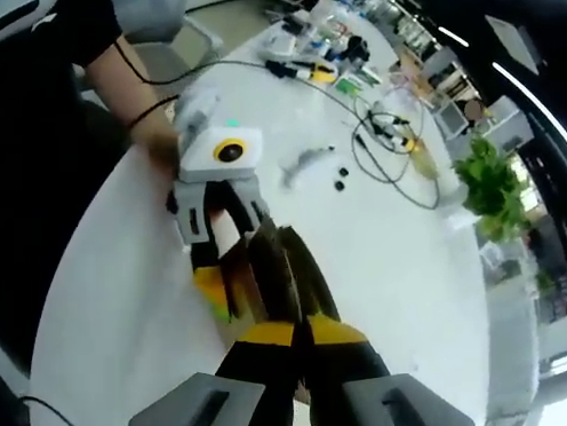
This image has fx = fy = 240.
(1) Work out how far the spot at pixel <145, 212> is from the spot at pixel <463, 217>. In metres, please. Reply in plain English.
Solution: Straight-line distance, the spot at pixel <145, 212> to the spot at pixel <463, 217>: 0.899m.
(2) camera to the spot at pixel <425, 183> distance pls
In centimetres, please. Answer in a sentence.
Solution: In camera coordinates, the spot at pixel <425, 183> has a depth of 74.2cm.
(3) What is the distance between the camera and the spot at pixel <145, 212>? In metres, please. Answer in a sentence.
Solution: Looking through the camera, the spot at pixel <145, 212> is about 0.266m away.
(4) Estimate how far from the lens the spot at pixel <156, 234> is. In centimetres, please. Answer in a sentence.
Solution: Seen from the camera, the spot at pixel <156, 234> lies at a depth of 26.3cm.
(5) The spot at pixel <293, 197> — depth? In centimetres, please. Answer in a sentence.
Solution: The spot at pixel <293, 197> lies at roughly 39.9cm from the camera.
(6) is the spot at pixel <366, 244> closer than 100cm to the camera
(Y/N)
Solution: Y
